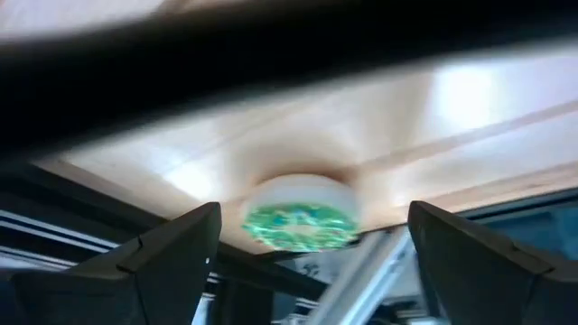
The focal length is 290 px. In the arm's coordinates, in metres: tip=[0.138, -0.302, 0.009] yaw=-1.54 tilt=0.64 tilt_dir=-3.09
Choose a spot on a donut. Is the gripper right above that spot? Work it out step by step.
Donut: at (298, 217)
Going straight down, the gripper lands at: (316, 193)
Offset right in the picture ≈ -0.007 m
Offset up in the picture ≈ -0.013 m
Picture right, in the arm's axes = (cos(yaw), sin(yaw)) = (cos(-1.54), sin(-1.54)) = (0.031, -1.000)
Picture up, in the arm's axes = (-sin(yaw), cos(yaw)) = (1.000, 0.031)
Move = offset right × picture right + offset up × picture up = -0.007 × (0.031, -1.000) + (-0.013) × (1.000, 0.031) = (-0.013, 0.007) m
New position = tip + move = (0.138, -0.302) + (-0.013, 0.007) = (0.125, -0.295) m
Distance to move = √((-0.013)² + 0.007²) = 0.015 m
Lined up (within 0.02 m)? 0.015 < 0.02, so yes
